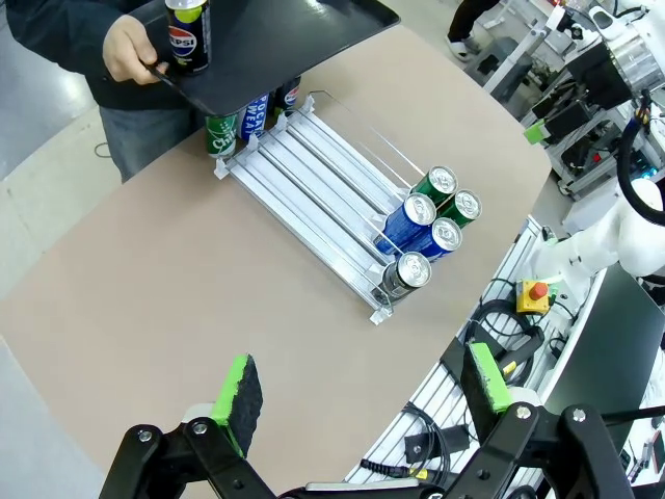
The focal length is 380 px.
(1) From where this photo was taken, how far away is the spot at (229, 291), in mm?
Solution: roughly 566 mm
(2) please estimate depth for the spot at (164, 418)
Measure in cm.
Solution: roughly 47.8 cm
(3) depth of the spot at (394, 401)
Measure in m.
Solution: roughly 0.577 m
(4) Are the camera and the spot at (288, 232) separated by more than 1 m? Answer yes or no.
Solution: no
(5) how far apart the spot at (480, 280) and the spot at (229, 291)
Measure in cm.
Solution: roughly 46.8 cm
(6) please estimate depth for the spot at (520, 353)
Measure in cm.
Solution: roughly 78.0 cm
